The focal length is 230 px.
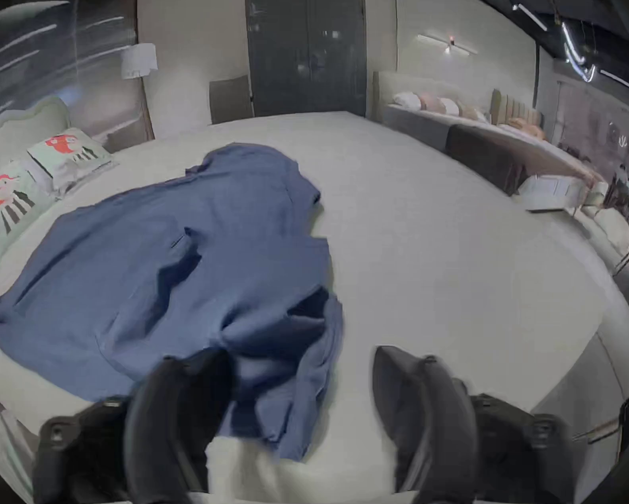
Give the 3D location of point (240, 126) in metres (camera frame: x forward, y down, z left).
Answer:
(0.934, -0.599, 0.350)

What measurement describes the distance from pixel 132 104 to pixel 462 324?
3.130 meters

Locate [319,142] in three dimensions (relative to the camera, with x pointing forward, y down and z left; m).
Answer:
(0.583, -0.304, -0.016)

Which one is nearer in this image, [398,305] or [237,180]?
[398,305]

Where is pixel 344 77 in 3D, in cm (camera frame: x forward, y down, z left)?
(227.9, -218.9, -40.3)

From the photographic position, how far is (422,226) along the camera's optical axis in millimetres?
264

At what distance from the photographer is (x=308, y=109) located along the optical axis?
8.195 ft

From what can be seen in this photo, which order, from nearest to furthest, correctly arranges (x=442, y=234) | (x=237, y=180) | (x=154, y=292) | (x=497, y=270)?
1. (x=154, y=292)
2. (x=497, y=270)
3. (x=442, y=234)
4. (x=237, y=180)

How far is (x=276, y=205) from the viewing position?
0.934 ft

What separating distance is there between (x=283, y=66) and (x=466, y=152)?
2.220 meters

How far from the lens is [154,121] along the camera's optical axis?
2044 millimetres

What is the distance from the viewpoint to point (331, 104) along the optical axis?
2502mm

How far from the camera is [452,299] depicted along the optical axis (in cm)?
17.9

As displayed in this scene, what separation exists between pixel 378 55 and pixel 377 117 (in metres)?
0.874

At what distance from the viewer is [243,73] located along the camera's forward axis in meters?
2.038

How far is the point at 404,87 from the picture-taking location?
7.294 ft

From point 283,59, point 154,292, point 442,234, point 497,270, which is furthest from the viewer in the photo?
point 283,59

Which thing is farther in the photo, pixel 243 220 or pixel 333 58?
pixel 333 58

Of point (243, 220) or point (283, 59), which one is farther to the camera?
point (283, 59)

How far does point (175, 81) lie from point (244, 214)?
2.958m

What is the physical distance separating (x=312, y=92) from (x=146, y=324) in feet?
9.862

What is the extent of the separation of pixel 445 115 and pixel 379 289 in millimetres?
2598

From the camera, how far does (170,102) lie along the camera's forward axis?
6.485 ft
